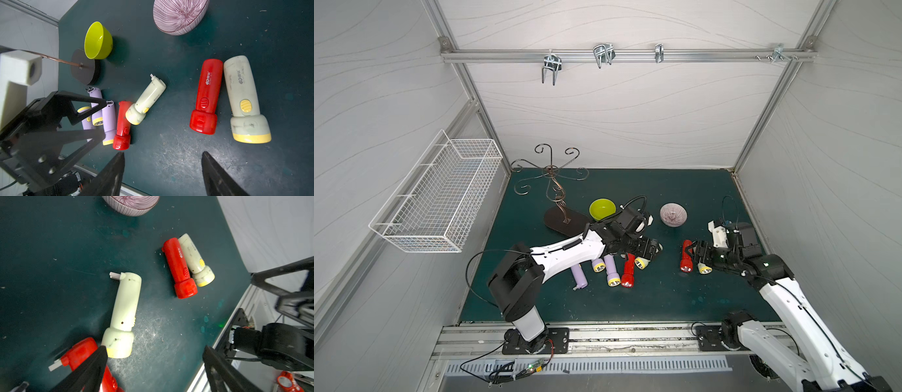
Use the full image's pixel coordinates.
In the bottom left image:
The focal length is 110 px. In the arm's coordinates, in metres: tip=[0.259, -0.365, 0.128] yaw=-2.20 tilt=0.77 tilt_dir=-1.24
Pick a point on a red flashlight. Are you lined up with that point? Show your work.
Red flashlight: at (78, 355)
Where the gripper would land if lowered straight down: (129, 333)
Offset right in the picture ≈ -0.063 m
Offset up in the picture ≈ -0.020 m
Picture right, in the arm's axes = (cos(yaw), sin(yaw)) = (cos(-2.20), sin(-2.20)) = (-0.589, -0.808)
Picture up, in the arm's axes = (-sin(yaw), cos(yaw)) = (0.808, -0.589)
Move = offset right × picture right + offset up × picture up = -0.063 × (-0.589, -0.808) + (-0.020) × (0.808, -0.589) = (0.021, 0.063) m
Goal = tip + move = (0.259, -0.365) + (0.021, 0.063) = (0.280, -0.302) m
Length of the move = √(0.021² + 0.063²) = 0.066 m
Lined up (within 0.02 m)? 0.066 ≥ 0.02, so no
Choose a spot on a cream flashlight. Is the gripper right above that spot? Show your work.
Cream flashlight: at (125, 306)
Where the gripper would land if lowered straight down: (129, 333)
Offset right in the picture ≈ -0.006 m
Offset up in the picture ≈ 0.037 m
Picture right, in the arm's axes = (cos(yaw), sin(yaw)) = (cos(-2.20), sin(-2.20)) = (-0.589, -0.808)
Picture up, in the arm's axes = (-sin(yaw), cos(yaw)) = (0.808, -0.589)
Move = offset right × picture right + offset up × picture up = -0.006 × (-0.589, -0.808) + 0.037 × (0.808, -0.589) = (0.033, -0.017) m
Goal = tip + move = (0.259, -0.365) + (0.033, -0.017) = (0.292, -0.382) m
Length of the move = √(0.033² + (-0.017)²) = 0.037 m
Lined up (within 0.02 m)? 0.037 ≥ 0.02, so no
